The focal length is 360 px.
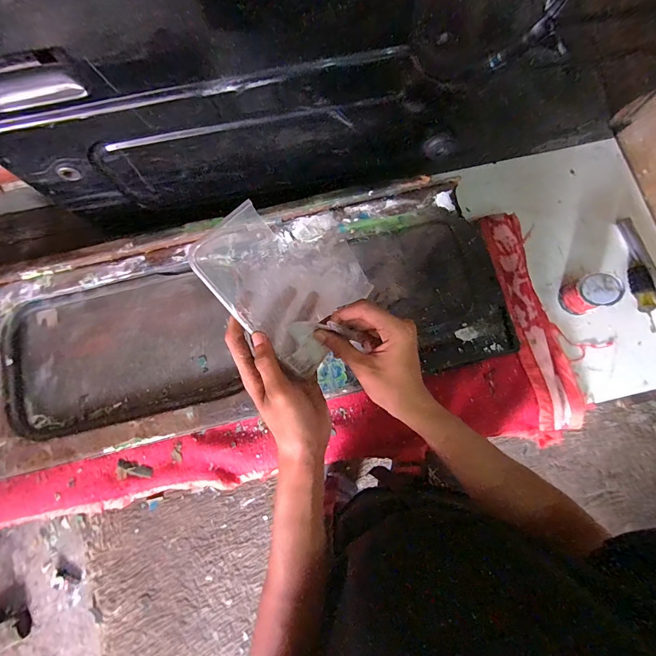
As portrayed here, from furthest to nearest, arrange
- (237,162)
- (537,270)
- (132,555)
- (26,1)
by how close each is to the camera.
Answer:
1. (132,555)
2. (537,270)
3. (237,162)
4. (26,1)

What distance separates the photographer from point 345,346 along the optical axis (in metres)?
0.36

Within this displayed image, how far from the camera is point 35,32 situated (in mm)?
407

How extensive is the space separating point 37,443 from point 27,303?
25.9cm

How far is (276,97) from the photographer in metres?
0.56

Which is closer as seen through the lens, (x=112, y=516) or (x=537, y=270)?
(x=537, y=270)

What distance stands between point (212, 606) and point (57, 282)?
1151 mm

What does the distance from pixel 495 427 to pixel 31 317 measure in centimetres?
91.6

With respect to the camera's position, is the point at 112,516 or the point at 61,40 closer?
the point at 61,40

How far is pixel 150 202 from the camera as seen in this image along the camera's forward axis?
0.70 m

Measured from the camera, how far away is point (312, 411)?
12.99 inches

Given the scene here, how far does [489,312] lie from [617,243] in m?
0.36

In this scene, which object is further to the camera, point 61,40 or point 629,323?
point 629,323

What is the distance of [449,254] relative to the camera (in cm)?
71.1

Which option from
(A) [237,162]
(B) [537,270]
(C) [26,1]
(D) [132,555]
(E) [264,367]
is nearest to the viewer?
(E) [264,367]

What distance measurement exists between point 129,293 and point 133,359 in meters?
0.13

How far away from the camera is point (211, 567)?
123.7cm

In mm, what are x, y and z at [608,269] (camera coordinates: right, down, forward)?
(590, -123, 774)

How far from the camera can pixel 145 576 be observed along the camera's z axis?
48.50 inches

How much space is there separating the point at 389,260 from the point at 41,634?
176.1 cm

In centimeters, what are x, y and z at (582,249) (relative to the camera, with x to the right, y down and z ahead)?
(54.6, -16.9, 78.8)

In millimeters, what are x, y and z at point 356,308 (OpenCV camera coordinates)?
(27, -19, 343)

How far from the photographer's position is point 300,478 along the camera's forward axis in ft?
1.08
